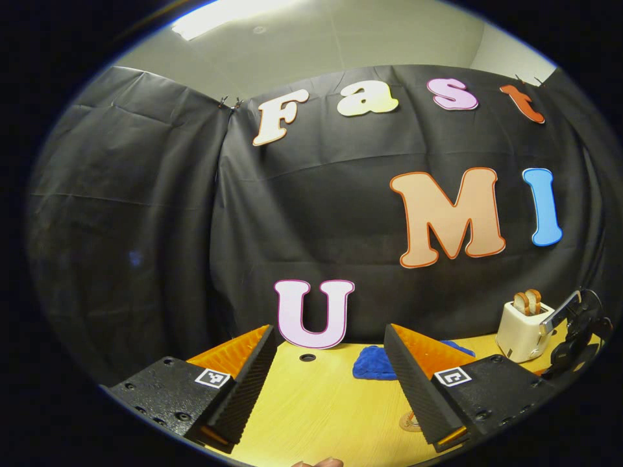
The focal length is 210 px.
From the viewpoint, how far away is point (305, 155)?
73.4 cm

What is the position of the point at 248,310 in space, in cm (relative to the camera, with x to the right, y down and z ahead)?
(-26.5, 35.3, 77.1)

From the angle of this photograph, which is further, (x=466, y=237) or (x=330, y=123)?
(x=330, y=123)

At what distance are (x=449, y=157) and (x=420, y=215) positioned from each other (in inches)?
10.09

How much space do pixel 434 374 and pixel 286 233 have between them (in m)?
0.685

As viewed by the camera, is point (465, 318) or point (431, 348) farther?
point (465, 318)

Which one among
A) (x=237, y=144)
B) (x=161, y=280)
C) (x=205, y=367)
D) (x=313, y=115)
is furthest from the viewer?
(x=237, y=144)

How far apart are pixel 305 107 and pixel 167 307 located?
1.126 m

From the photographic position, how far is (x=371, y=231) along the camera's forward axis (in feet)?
1.978

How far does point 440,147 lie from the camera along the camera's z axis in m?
0.535

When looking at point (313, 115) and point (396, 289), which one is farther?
point (313, 115)

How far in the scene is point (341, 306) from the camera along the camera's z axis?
2.006 ft

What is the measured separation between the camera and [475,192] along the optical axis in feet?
1.547

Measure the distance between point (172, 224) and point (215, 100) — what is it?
887 mm

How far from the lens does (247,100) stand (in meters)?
0.984

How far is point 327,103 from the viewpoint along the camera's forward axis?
74.8 centimetres

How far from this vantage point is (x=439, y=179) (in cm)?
53.1

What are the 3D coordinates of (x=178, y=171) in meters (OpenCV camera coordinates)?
(-0.586, -0.305, 0.736)

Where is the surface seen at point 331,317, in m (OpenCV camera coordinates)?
(0.059, 0.306, 0.614)

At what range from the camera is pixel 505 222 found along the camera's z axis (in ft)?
1.435

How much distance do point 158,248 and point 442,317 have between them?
1.038 metres

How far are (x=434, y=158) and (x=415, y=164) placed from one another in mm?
75

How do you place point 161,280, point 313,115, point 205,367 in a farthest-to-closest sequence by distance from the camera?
point 313,115, point 161,280, point 205,367
